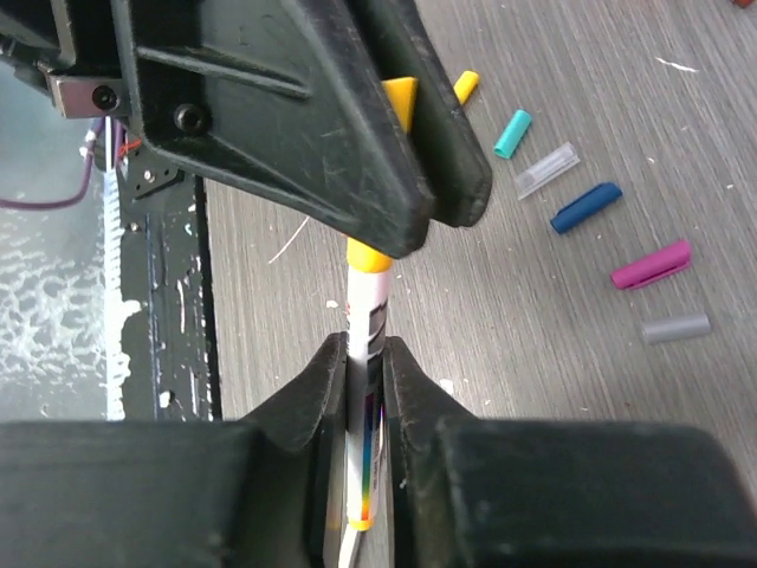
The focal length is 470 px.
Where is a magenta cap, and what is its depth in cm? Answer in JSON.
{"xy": [671, 259], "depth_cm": 25.2}
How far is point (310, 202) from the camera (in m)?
0.099
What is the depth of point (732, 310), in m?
0.245
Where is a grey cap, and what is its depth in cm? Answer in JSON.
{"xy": [687, 326], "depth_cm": 24.6}
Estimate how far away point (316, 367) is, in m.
0.111
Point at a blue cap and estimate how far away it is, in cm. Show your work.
Pixel: (597, 198)
Edge pixels: (554, 226), (616, 186)
Size in the image = √((616 - 554)² + (226 - 186)²) = 74 px
Physical size ≈ 4.2 cm
Depth = focal length · physical size / size in the image = 470 · 4.2 / 74 = 26.7 cm
